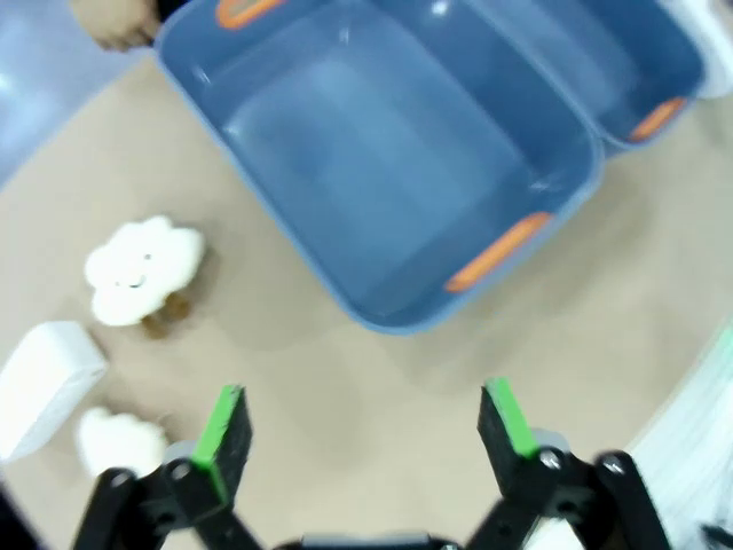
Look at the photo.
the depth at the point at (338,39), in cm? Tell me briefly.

Around 32.6 cm.

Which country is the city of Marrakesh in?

Marrakesh is in Morocco.

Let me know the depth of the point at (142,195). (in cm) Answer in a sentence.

That's 31.0 cm.

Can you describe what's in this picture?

A black gripper with green-tipped fingers is over a tan surface holding blue bins with orange handles, a smiling white cloud-shaped plush, another white fluffy object and a white block, with part of a person's hand at the top edge.

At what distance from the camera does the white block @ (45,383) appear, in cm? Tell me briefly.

Roughly 22.7 cm from the viewpoint.

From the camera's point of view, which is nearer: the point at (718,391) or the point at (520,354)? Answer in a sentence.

The point at (520,354) sits closer.

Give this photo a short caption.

Gripper above a tabletop with blue bins

